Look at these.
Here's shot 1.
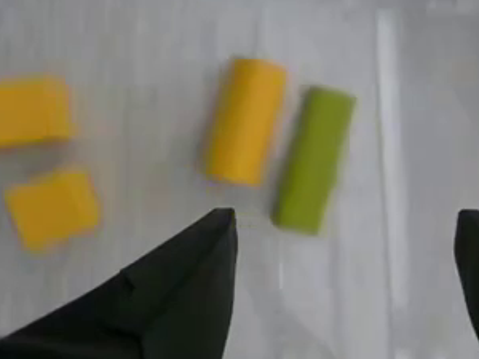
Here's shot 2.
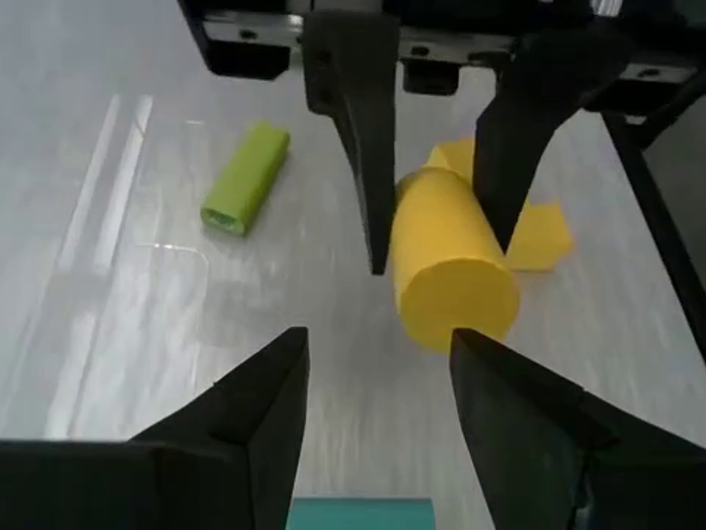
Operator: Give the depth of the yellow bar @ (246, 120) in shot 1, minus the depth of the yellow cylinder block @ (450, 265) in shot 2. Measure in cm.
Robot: 13.8cm.
